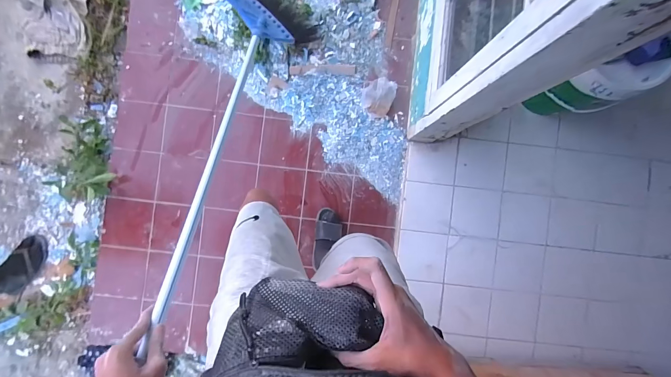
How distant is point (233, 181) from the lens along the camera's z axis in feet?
4.07

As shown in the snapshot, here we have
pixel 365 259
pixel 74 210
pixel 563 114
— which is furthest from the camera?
pixel 74 210

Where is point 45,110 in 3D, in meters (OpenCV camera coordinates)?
(-1.222, -0.329, 1.298)

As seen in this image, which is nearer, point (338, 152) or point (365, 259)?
point (365, 259)

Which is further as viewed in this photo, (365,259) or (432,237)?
(432,237)

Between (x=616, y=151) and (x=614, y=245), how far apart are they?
0.37 meters

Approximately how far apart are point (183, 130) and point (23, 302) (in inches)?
37.11

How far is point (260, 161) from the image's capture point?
1.25 meters

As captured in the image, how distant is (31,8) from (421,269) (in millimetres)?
1946

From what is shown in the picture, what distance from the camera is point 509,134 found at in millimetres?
1199

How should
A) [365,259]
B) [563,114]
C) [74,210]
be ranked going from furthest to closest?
[74,210]
[563,114]
[365,259]

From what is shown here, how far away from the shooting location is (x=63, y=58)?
1.29 metres

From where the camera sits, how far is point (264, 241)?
1.841ft

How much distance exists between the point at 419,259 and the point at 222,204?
2.682 ft

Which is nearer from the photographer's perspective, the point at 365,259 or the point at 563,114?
the point at 365,259

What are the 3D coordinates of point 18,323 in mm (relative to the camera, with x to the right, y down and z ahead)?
(-1263, 537, 1228)

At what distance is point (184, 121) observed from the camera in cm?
122.2

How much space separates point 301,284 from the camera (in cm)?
36.1

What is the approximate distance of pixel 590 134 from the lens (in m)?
1.16

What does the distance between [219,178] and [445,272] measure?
0.96m

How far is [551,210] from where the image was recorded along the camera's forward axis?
1.20 meters

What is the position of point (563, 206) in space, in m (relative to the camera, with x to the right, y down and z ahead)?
(0.891, 0.071, 1.206)

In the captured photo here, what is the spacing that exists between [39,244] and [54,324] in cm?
33.5
